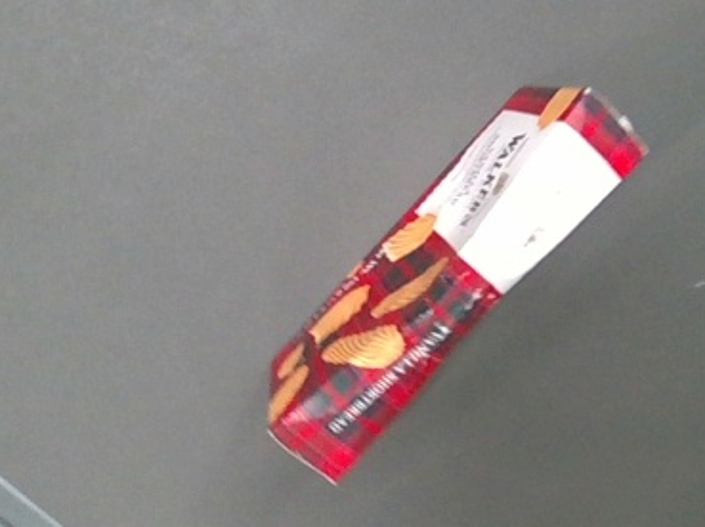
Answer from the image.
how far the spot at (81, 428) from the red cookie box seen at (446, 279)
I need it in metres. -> about 0.245 m
